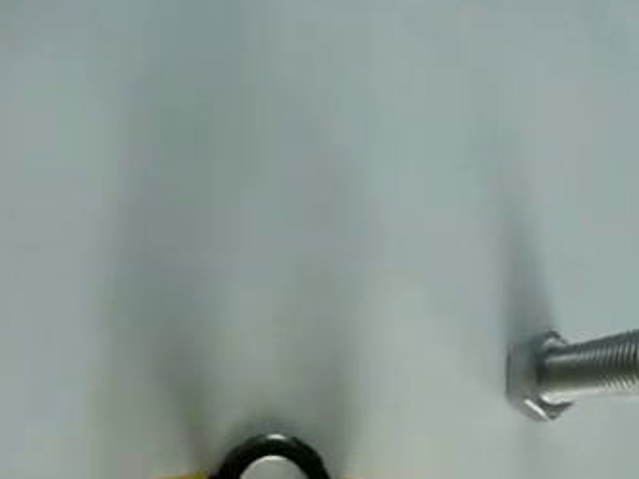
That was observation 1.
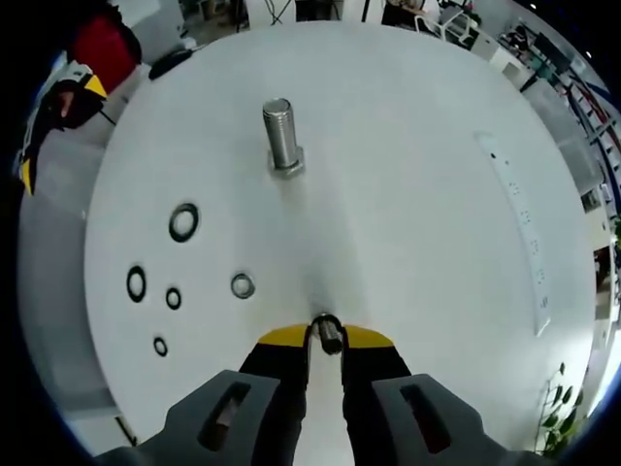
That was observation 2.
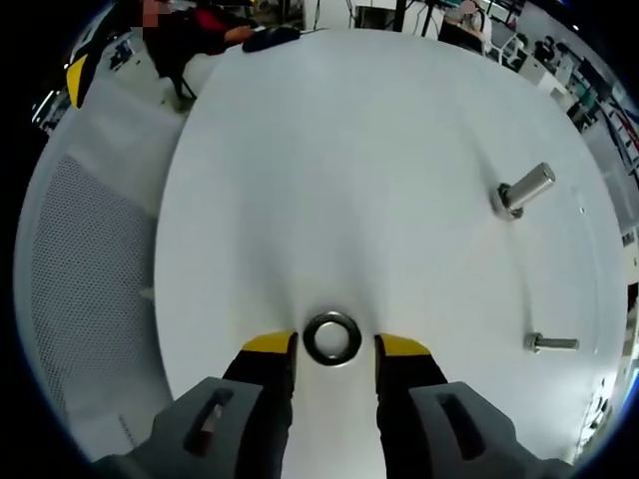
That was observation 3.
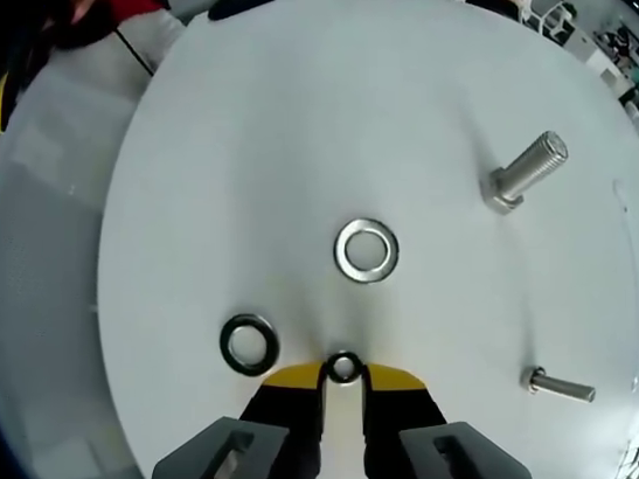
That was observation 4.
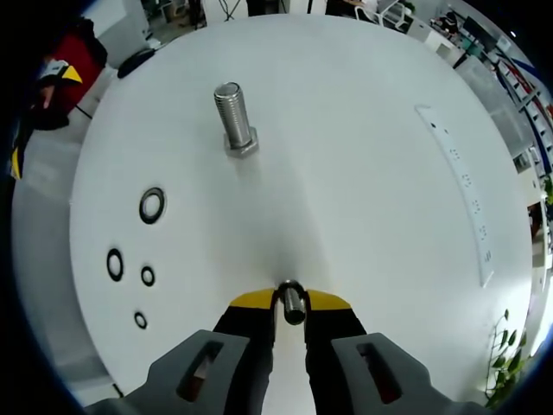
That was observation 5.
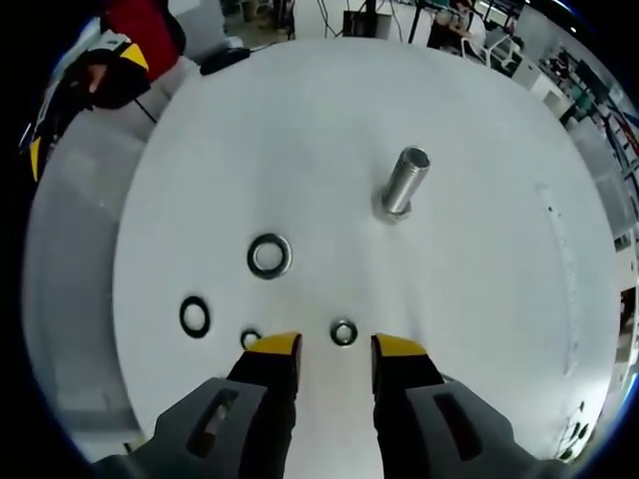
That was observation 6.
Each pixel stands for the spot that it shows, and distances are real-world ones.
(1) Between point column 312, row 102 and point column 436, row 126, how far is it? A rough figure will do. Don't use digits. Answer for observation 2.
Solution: Fifteen centimetres
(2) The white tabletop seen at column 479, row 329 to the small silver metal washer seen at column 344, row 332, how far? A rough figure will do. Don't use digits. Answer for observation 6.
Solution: Twelve centimetres
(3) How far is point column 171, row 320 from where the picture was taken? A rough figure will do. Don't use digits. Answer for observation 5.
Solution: Twelve centimetres
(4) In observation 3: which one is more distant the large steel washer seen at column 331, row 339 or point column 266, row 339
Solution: The large steel washer seen at column 331, row 339
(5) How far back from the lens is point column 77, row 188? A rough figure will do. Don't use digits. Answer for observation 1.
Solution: Thirteen centimetres
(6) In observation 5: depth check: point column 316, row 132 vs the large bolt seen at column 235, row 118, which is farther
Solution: Point column 316, row 132
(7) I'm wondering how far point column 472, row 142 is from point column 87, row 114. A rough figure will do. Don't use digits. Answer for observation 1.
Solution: Sixteen centimetres
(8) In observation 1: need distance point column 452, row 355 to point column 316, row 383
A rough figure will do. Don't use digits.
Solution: Five centimetres
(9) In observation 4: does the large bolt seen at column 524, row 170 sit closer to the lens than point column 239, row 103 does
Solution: Yes
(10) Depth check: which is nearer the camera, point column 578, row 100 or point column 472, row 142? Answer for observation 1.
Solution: Point column 472, row 142
